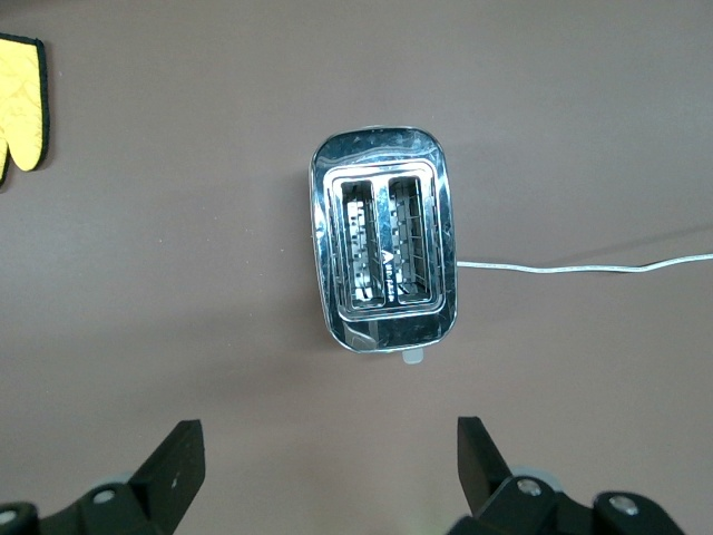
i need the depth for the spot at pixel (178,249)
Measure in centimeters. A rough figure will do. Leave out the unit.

64

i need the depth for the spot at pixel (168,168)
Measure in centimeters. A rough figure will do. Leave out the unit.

63

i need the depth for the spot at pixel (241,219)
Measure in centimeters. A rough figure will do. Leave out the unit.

64

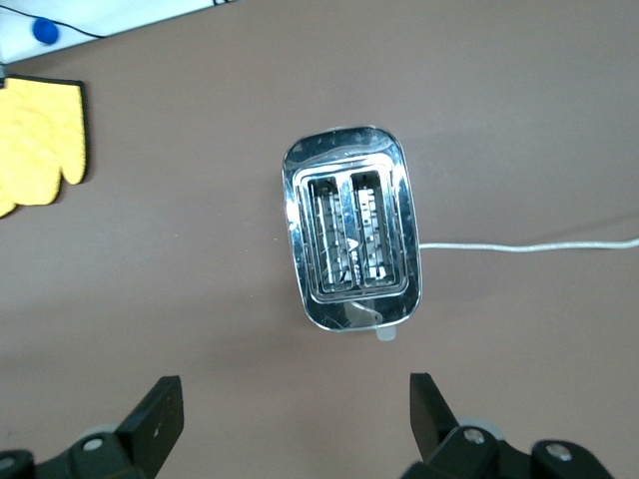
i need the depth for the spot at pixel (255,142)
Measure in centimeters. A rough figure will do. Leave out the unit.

65

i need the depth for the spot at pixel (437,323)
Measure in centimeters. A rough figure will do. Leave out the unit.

64

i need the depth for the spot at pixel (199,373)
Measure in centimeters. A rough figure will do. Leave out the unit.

69

